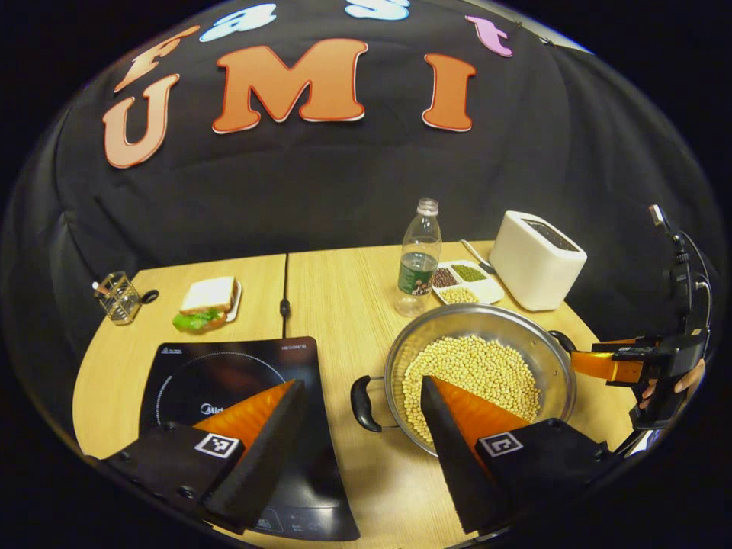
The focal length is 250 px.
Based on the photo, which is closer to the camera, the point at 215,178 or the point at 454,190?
the point at 215,178

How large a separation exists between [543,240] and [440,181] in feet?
1.125

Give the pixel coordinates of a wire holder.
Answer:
(117,297)

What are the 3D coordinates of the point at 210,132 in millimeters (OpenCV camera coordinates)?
(-371, -396, 403)

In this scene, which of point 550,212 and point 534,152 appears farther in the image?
point 550,212

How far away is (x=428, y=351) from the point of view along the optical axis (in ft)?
1.162

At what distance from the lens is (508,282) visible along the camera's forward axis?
1.646 ft

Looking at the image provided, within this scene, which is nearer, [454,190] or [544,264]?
[544,264]

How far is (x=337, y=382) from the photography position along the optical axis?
13.19 inches

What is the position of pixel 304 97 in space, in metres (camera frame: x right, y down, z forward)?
(-0.136, -0.468, 0.407)

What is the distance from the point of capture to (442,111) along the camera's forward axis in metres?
0.477

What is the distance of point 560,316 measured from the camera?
0.432 m

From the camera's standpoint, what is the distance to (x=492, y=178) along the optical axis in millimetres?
614

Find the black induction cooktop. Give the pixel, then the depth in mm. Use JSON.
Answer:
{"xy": [228, 381], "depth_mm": 263}

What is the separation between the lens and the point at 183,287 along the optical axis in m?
0.502

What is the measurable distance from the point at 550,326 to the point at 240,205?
816 millimetres

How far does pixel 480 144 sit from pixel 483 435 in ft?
2.419

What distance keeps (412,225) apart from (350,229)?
1.031 ft

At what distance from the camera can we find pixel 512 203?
0.678 meters

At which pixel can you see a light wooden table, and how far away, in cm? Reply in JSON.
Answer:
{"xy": [342, 305], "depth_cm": 48.9}
